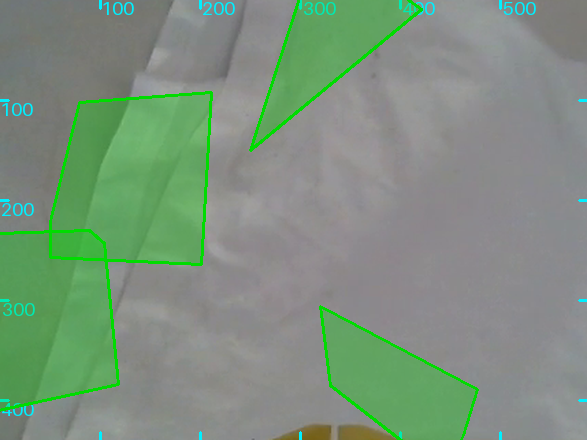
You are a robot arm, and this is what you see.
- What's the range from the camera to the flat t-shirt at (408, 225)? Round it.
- Around 0.29 metres.
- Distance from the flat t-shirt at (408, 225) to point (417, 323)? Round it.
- Around 0.05 metres.
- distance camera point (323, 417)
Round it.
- Around 0.24 metres.
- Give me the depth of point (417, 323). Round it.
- Around 0.28 metres.
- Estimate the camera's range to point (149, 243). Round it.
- Around 0.23 metres.
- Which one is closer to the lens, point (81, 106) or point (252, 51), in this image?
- Point (81, 106).
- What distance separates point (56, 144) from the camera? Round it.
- Around 0.23 metres.
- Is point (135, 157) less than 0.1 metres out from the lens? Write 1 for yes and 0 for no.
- 0
